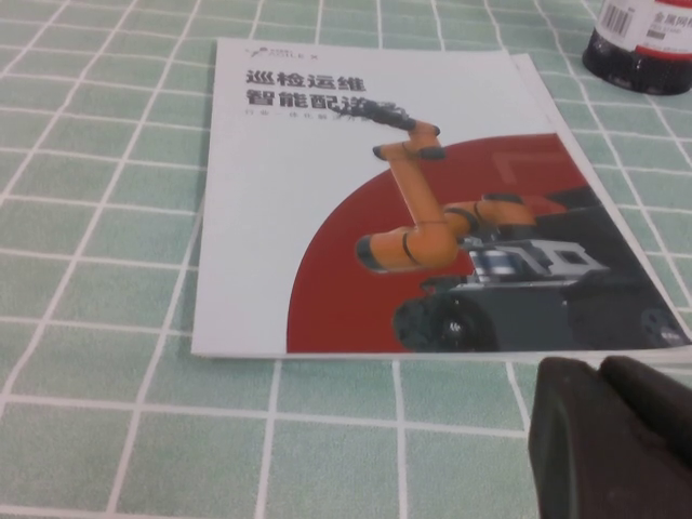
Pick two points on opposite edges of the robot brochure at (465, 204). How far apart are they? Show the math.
Physical span ≈ 22.6 cm
Opposite edges: (205, 197), (616, 209)
Apparent span = √((616 − 205)² + (209 − 197)²) = 411 px
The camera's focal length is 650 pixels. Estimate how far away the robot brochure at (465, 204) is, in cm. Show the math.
Depth = focal length × physical span / apparent span = 650 × 22.6 / 411 = 35.7 cm
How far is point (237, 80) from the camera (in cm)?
43.9
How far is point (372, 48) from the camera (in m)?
0.50
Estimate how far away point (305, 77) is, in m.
0.45
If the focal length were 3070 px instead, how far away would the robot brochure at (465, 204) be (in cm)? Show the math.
Depth = focal length × physical span / apparent span = 3070 × 22.6 / 411 = 168.8 cm
